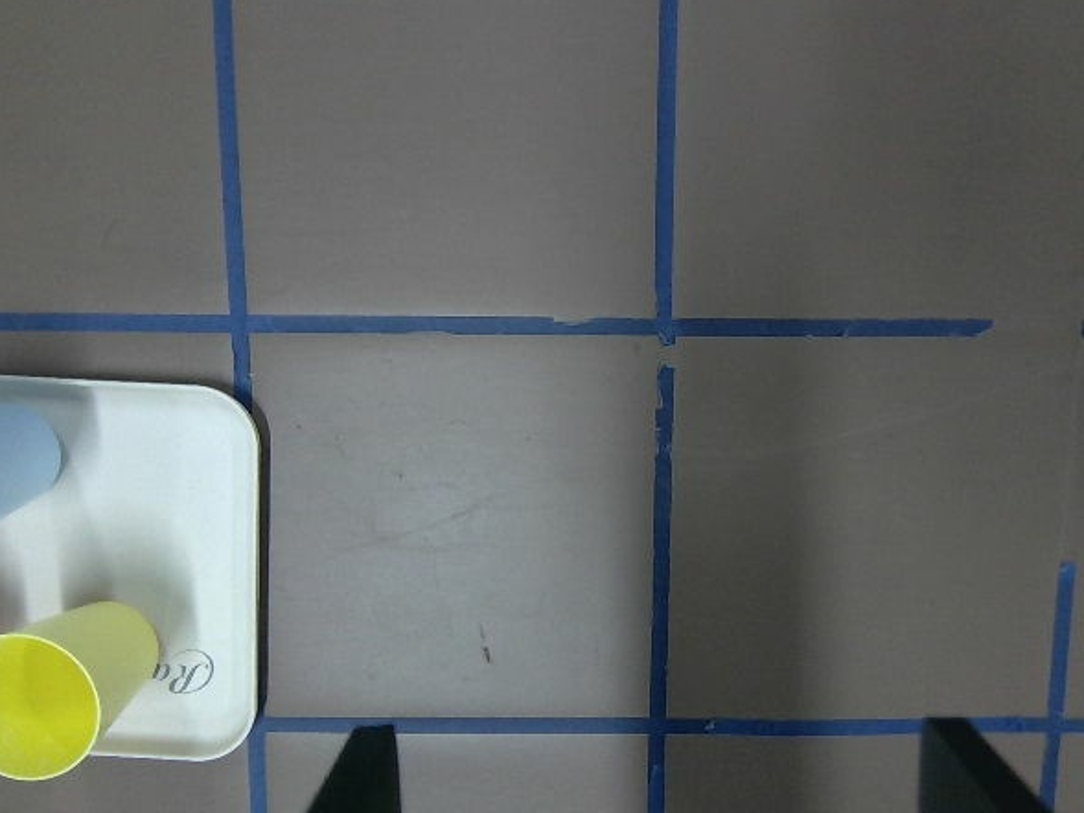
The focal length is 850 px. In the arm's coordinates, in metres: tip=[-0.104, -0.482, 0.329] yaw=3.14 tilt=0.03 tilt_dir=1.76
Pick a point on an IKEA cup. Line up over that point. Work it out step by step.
IKEA cup: at (57, 701)
Spot straight below the gripper: (607, 458)
Offset right in the image ≈ -0.306 m
Offset up in the image ≈ -0.128 m
Image right, in the arm's axes = (cos(yaw), sin(yaw)) = (cos(3.14), sin(3.14)) = (-1.000, 0.002)
Image up, in the arm's axes = (-sin(yaw), cos(yaw)) = (-0.002, -1.000)
Move = offset right × image right + offset up × image up = -0.306 × (-1.000, 0.002) + (-0.128) × (-0.002, -1.000) = (0.306, 0.127) m
New position = tip + move = (-0.104, -0.482) + (0.306, 0.127) = (0.202, -0.355) m
Distance to move = √(0.306² + 0.127²) = 0.331 m
Lined up before moving (within 0.02 m)? 0.331 ≥ 0.02, so no
